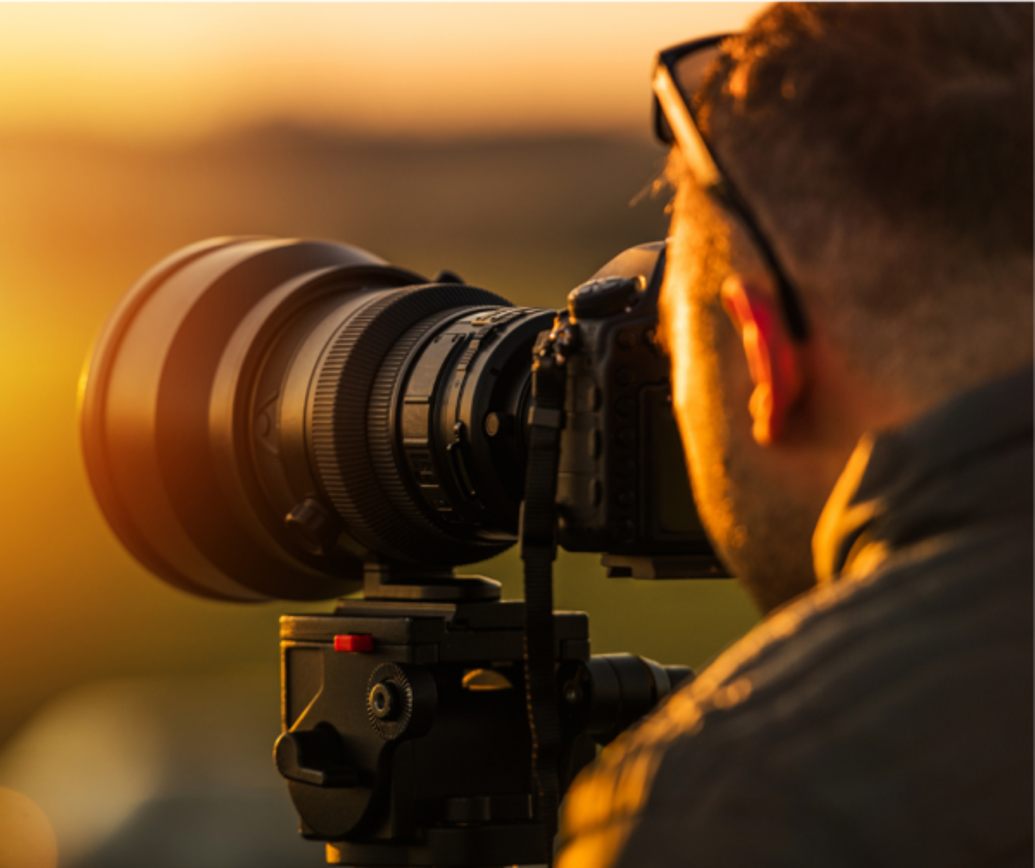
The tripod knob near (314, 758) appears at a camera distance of 942 mm.
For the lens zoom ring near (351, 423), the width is 110 mm.
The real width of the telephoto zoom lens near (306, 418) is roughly 176 mm.
